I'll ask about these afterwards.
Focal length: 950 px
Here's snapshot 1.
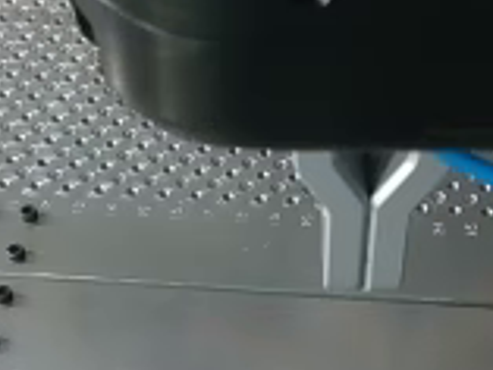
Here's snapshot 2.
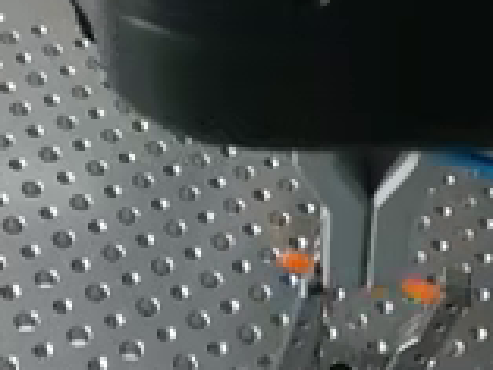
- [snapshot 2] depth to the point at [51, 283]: 37.1 centimeters
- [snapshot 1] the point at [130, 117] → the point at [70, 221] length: 9.6 centimeters
